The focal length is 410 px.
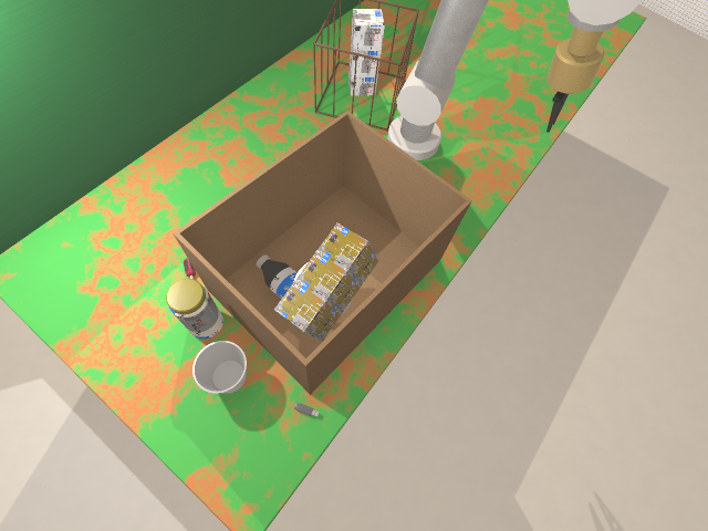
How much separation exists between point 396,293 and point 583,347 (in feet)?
3.57

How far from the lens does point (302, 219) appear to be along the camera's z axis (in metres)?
0.93

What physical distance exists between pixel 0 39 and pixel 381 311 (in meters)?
0.75

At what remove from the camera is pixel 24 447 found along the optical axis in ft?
4.02

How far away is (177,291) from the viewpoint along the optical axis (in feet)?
2.23

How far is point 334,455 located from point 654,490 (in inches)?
39.78

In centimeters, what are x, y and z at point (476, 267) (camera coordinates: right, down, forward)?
(48.3, 0.7, 161.6)

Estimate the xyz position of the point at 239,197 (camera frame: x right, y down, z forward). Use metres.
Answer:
(-0.196, -0.117, 0.701)

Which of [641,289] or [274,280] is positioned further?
[641,289]

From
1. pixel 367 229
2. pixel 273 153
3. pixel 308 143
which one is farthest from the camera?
pixel 273 153

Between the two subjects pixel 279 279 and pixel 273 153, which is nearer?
pixel 279 279

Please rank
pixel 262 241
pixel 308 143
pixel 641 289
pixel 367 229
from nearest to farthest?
pixel 308 143 → pixel 262 241 → pixel 367 229 → pixel 641 289

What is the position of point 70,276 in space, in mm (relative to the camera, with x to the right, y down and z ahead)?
(-578, 21, 833)

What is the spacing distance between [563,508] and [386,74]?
1.40 m

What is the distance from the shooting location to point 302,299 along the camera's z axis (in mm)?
628

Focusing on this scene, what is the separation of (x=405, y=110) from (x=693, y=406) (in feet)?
4.71

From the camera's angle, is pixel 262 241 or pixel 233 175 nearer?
pixel 262 241

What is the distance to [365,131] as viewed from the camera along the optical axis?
78.4 cm

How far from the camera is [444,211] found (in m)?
0.78

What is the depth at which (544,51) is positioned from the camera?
128.0 centimetres

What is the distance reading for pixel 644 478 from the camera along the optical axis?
1299mm

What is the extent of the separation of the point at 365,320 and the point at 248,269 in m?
0.31

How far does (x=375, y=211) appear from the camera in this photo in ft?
3.12
